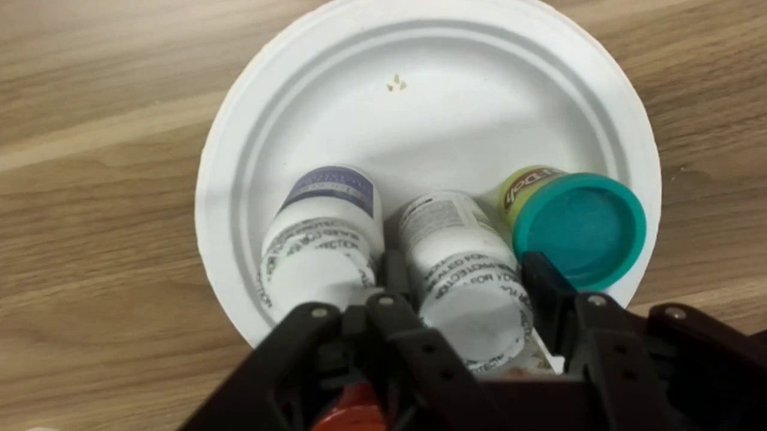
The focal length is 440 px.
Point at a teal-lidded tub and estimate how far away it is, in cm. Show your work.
Location: (578, 230)
Opposite edges: (503, 183), (638, 257)
Span in the image = √((638 − 503)² + (257 − 183)²) = 154 px
True span ≈ 6.7 cm
Distance = focal length × true span / span in the image = 440 × 6.7 / 154 = 19.1 cm
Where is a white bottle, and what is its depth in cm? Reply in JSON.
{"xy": [470, 299], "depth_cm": 14.2}
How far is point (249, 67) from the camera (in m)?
0.183
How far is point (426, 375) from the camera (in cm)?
8.8
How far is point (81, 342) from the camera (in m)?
0.247
